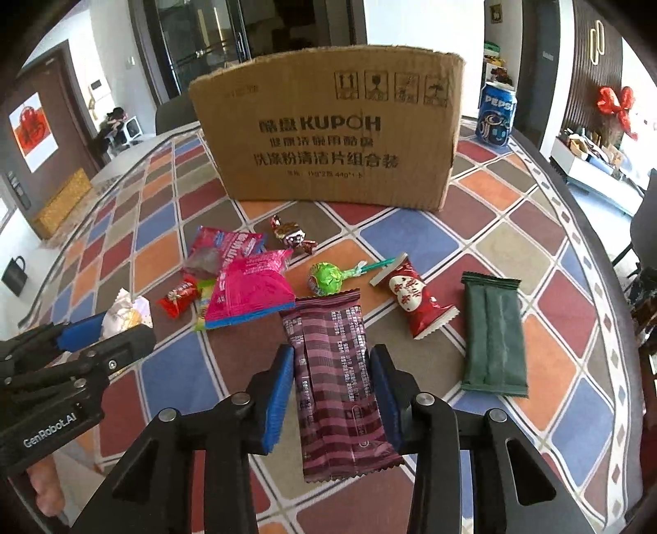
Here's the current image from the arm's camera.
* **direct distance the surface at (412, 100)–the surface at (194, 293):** 22 cm
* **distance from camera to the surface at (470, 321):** 15 cm
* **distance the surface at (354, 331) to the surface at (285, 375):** 4 cm
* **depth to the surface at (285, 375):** 9 cm
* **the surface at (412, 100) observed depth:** 14 cm
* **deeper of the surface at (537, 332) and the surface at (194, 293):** the surface at (194, 293)
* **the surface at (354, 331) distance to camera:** 12 cm
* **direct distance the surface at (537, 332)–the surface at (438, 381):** 9 cm
